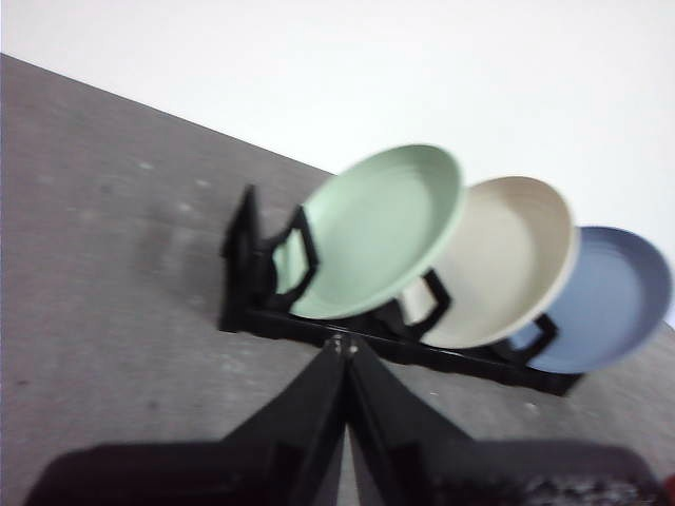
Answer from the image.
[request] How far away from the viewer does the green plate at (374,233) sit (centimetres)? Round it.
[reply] 44 cm
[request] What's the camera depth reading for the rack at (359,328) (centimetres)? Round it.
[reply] 44 cm
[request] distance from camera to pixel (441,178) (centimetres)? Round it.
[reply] 43 cm
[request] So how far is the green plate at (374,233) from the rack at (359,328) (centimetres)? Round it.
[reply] 9 cm
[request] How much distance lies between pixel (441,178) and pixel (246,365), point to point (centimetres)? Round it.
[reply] 23 cm
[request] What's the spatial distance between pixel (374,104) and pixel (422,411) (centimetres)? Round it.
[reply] 73 cm
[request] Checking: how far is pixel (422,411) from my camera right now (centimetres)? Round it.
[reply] 9 cm
